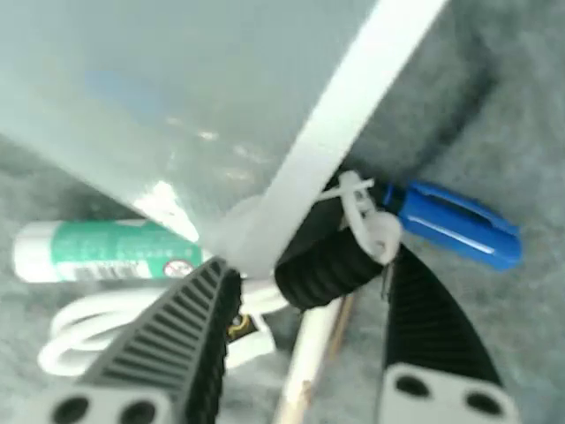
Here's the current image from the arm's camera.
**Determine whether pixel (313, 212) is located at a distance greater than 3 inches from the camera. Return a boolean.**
true

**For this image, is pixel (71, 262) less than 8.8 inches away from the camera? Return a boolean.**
true

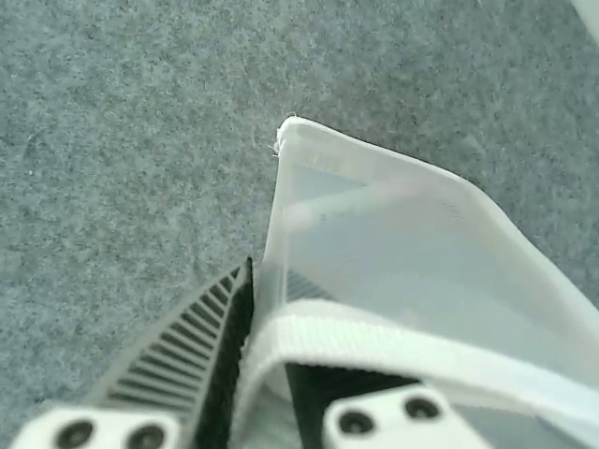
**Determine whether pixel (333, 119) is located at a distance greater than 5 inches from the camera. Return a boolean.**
true

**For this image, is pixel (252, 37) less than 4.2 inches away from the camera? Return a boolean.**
false

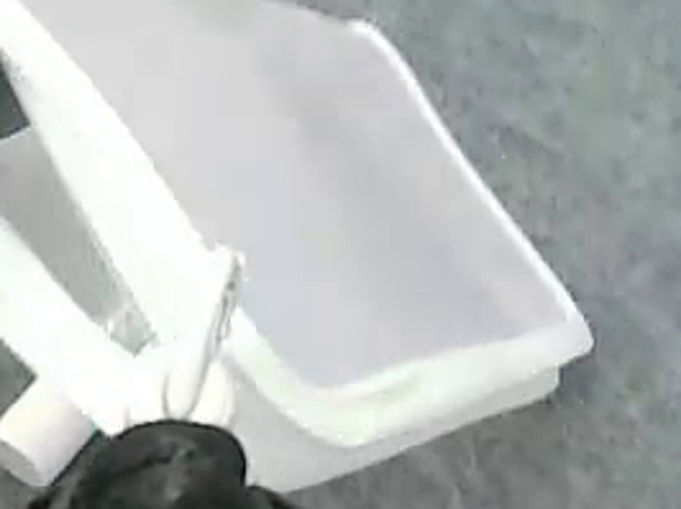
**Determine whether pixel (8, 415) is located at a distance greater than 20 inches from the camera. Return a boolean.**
false

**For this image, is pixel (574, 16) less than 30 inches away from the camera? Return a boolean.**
true

